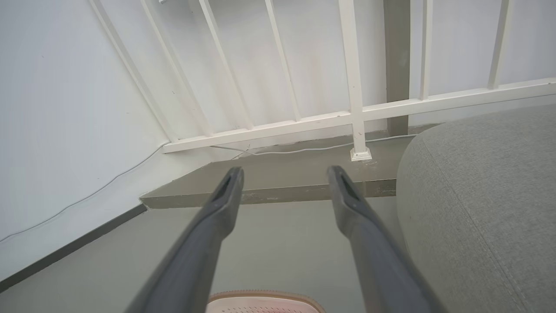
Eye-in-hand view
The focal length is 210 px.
Query: Point (131, 162): more than 60 inches from the lens or not?
Result: no
Query: How far into the scene is point (294, 105), counting from the camera?
Result: approximately 28.5 inches
Query: How long would a straight line from point (131, 162) to point (84, 158) be?
Result: approximately 6.3 inches
